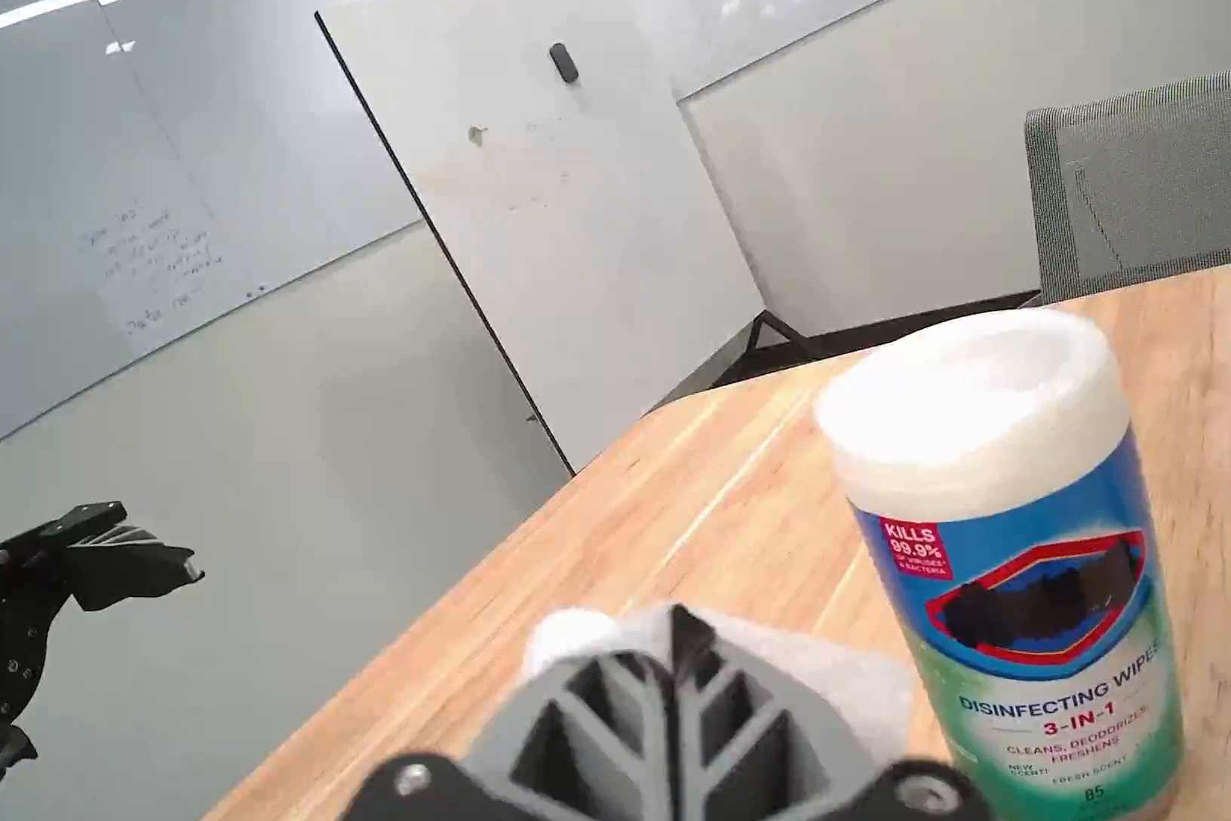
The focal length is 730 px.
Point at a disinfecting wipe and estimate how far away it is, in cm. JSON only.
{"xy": [980, 436], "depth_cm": 22.0}
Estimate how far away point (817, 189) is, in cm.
270.5
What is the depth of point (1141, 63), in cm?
195.0
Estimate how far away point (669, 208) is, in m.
2.608
